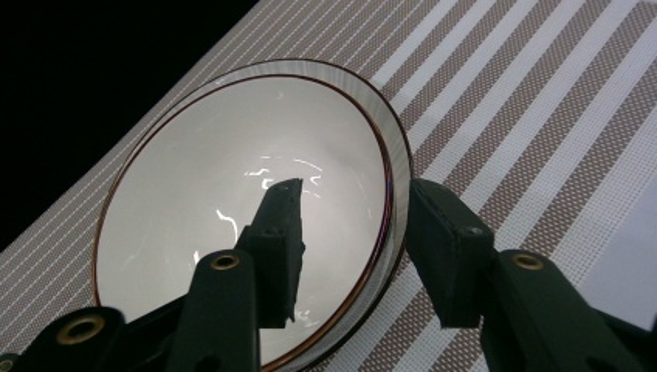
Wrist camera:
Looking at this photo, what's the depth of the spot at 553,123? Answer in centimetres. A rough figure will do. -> That's 17cm.
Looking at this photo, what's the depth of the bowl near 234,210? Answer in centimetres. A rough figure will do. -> That's 20cm.
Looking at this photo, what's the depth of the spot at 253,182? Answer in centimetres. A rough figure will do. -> That's 20cm.
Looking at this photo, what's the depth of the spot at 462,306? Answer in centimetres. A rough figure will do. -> That's 8cm.
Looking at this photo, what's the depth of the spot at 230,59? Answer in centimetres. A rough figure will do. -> That's 27cm.
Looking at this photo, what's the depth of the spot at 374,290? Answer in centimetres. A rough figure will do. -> That's 11cm.
